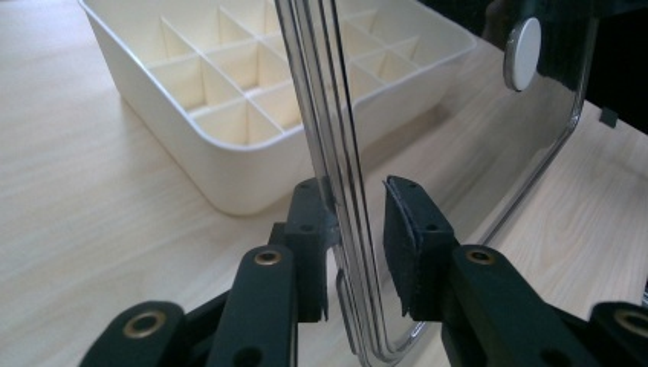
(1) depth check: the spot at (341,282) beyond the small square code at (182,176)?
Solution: The camera can't see the small square code from here.
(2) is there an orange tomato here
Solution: No.
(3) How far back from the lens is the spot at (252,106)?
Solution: Around 23.9 centimetres.
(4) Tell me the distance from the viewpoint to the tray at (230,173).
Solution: Around 19.0 centimetres.
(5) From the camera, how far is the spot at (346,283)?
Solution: Around 9.6 centimetres.
